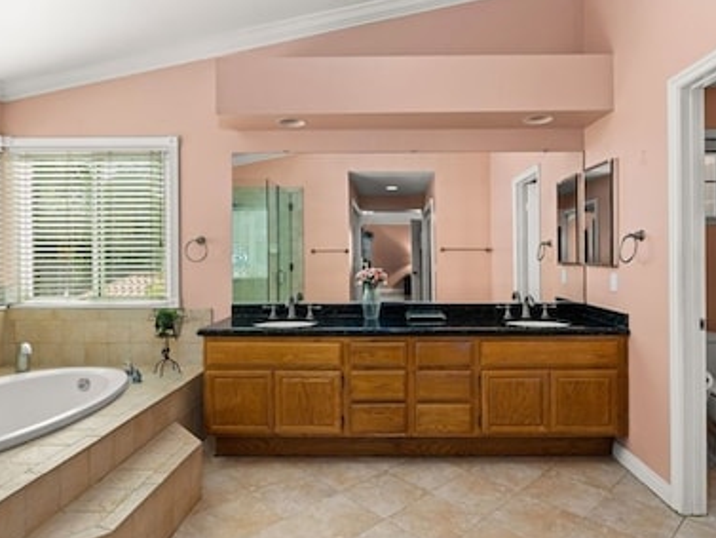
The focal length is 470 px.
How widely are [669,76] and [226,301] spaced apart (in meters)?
2.89

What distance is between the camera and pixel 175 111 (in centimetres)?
332

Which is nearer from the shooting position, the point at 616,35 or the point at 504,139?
the point at 616,35

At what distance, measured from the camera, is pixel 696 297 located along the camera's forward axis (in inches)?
81.7

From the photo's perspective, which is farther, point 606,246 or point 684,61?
point 606,246

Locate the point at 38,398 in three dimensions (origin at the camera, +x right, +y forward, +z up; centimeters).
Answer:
(-193, 307, -78)

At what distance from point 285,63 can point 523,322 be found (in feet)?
7.20

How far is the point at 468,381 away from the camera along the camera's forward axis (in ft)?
8.97

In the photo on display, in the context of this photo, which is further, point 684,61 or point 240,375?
point 240,375

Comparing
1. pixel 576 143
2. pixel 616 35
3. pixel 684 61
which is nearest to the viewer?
pixel 684 61

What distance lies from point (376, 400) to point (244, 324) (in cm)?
104

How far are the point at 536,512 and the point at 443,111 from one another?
7.13 feet

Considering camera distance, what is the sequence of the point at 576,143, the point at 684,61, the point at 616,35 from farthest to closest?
the point at 576,143
the point at 616,35
the point at 684,61

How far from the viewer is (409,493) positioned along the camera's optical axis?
2428 mm

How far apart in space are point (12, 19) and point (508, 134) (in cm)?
294

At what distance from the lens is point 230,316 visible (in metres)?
3.35

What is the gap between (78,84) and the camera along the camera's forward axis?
3.34 meters

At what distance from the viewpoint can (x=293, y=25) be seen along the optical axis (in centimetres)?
317

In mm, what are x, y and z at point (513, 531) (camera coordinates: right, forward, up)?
(687, 2068, -1140)

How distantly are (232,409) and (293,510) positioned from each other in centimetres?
74

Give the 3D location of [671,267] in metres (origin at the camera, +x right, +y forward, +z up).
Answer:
(1.47, 2.12, 0.01)

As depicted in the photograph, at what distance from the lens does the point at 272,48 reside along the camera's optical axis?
128 inches

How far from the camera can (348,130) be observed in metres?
3.18
